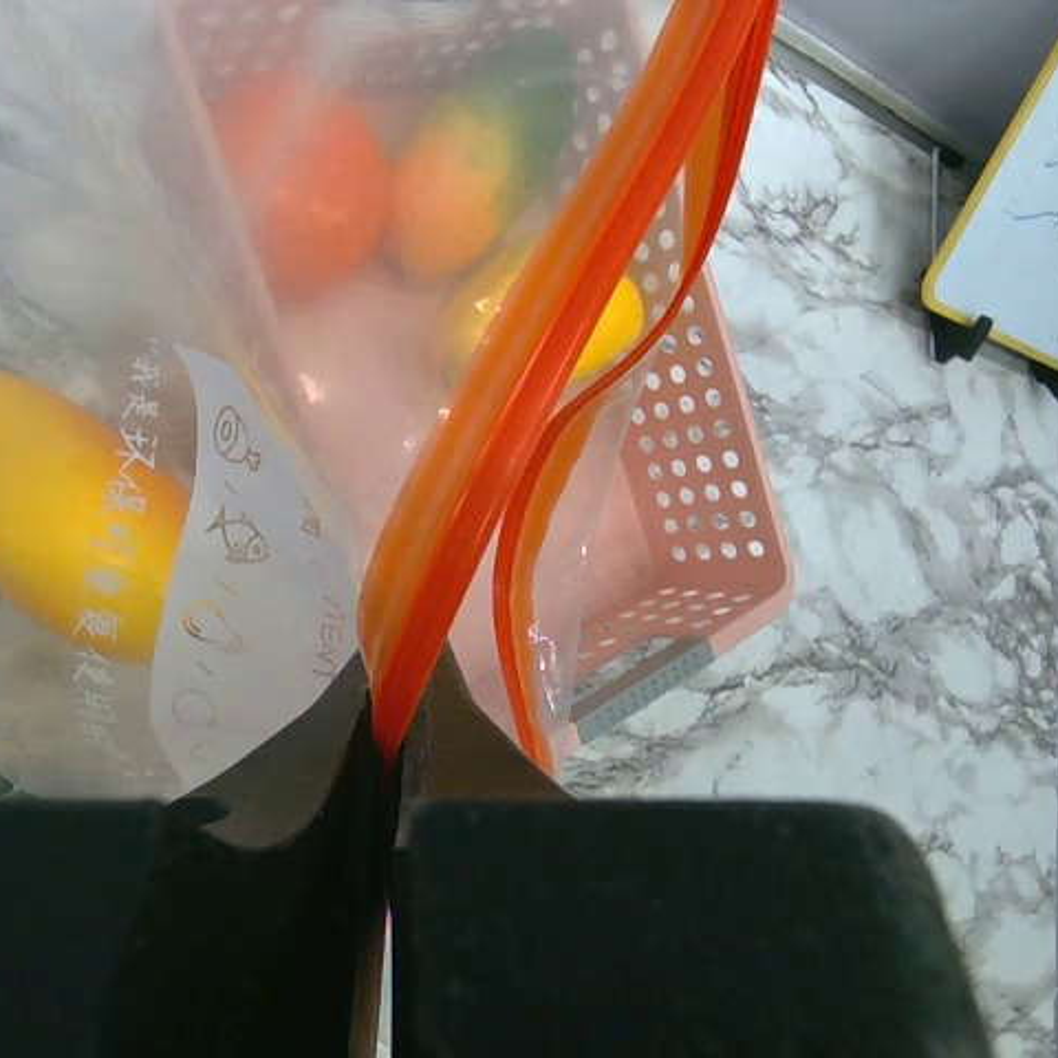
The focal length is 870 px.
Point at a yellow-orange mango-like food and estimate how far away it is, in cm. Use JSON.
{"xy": [67, 516], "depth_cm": 26.1}
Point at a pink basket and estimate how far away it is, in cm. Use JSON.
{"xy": [688, 574], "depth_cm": 43.8}
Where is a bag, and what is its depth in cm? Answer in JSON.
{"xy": [247, 320], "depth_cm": 34.2}
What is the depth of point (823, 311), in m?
0.557
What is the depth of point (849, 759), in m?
0.552
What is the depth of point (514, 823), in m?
0.033
